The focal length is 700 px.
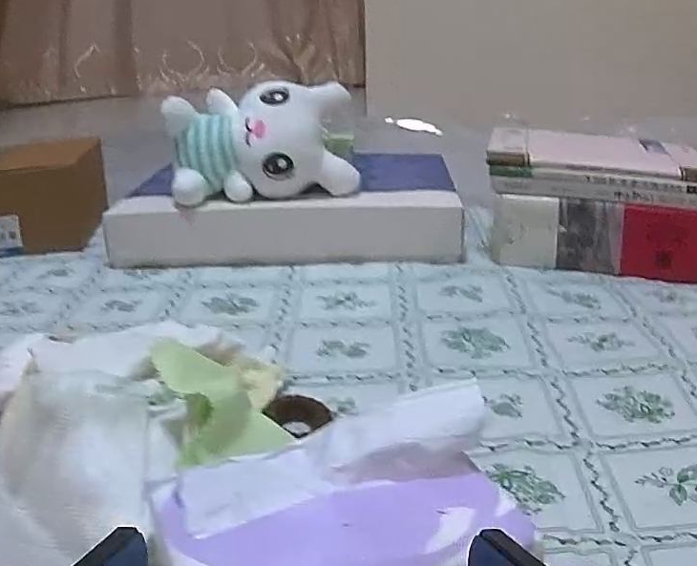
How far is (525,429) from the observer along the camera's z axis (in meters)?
0.432

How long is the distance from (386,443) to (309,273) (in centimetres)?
41.6

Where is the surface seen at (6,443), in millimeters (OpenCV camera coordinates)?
(-185, 83, 349)

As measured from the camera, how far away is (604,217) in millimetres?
675

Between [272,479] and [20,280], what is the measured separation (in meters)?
0.538

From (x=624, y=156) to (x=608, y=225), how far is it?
3.63 inches

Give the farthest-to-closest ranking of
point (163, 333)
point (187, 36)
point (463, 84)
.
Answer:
point (187, 36) > point (463, 84) > point (163, 333)

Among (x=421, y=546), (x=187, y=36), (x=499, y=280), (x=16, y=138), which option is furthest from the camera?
(x=187, y=36)

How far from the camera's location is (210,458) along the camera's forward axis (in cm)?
32.6

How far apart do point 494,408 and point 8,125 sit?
196.2 centimetres

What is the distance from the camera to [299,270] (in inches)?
27.18

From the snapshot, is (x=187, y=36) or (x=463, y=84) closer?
(x=463, y=84)

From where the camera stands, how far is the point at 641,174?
657 millimetres

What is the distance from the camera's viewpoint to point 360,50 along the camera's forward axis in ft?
7.076

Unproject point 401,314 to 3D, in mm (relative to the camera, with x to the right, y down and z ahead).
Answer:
(44, 26, 589)

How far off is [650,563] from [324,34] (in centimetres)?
208.2

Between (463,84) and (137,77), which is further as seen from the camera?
(137,77)

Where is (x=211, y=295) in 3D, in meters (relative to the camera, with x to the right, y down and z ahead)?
(-0.124, 0.010, 0.644)

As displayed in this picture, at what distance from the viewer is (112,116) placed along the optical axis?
6.209 ft

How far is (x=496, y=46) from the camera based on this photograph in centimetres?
150.2

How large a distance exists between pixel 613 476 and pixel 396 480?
179 millimetres

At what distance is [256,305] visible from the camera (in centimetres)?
61.8

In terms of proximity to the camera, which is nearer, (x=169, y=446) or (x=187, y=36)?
(x=169, y=446)
